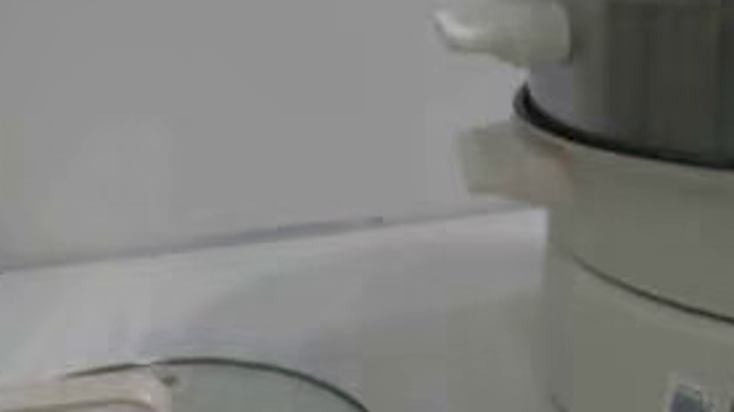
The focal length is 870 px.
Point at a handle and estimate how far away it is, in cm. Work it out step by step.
Location: (516, 25)
Endpoints: (436, 29), (568, 29)
Span in pixels = 568 - 436 = 132 px
True span ~ 5.2 cm
Depth = focal length * true span / span in pixels = 870 * 5.2 / 132 = 34.3 cm
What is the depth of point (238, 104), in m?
0.68
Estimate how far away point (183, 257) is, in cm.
70.2
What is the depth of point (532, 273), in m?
0.59
